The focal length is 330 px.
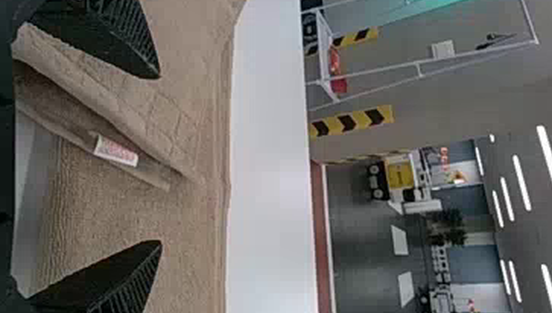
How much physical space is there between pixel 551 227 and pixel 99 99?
755.3cm

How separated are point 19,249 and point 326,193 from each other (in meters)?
3.102

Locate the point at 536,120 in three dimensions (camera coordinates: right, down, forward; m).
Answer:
(1.812, -0.250, 2.202)

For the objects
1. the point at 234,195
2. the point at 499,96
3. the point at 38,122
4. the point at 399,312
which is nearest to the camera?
the point at 38,122

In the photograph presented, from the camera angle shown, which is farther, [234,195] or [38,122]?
[234,195]

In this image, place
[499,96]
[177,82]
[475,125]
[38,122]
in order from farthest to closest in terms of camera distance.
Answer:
[475,125] > [499,96] > [177,82] > [38,122]

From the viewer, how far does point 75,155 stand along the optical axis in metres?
0.207

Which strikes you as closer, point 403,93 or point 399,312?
point 403,93

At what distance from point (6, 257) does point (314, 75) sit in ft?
7.988

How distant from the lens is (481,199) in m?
11.636

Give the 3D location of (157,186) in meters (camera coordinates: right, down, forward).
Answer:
(-0.090, 0.023, 0.256)

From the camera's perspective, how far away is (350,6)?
94.27 inches

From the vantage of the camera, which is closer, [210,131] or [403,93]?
[210,131]

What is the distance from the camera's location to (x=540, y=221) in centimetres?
622.4

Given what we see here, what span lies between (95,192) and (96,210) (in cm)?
1.2

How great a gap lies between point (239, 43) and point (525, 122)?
100.59 inches

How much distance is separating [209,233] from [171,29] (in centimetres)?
18.8

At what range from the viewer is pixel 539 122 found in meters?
2.240

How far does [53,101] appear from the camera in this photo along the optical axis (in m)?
0.196

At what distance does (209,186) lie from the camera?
316 millimetres

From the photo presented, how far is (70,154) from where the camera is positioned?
0.672 ft

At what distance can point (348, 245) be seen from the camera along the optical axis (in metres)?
3.630

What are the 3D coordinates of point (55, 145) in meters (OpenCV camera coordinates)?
(-0.131, -0.007, 0.201)
